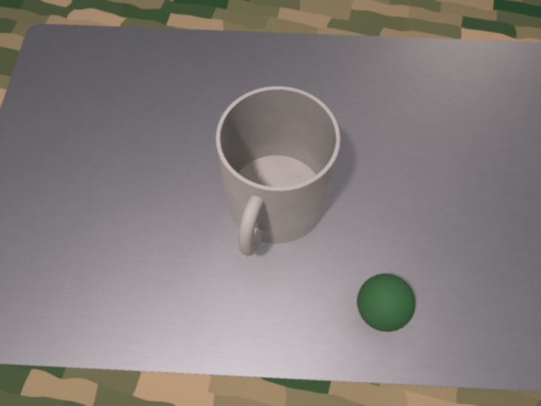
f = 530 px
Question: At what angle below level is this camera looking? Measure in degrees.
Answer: 64°.

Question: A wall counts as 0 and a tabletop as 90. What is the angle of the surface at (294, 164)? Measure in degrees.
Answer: 89°.

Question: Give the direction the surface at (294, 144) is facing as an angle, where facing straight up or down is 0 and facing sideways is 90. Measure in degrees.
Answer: 90°.

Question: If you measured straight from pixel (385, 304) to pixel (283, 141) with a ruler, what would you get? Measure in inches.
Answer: 6.0 in.

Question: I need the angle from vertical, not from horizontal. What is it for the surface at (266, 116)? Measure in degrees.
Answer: 0°.

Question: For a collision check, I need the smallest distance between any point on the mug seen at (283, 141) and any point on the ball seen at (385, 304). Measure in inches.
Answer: 2.3 in.

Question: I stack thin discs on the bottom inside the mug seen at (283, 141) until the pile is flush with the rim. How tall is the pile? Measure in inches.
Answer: 3.4 in.

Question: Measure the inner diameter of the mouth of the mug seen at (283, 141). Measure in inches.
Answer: 3.0 in.

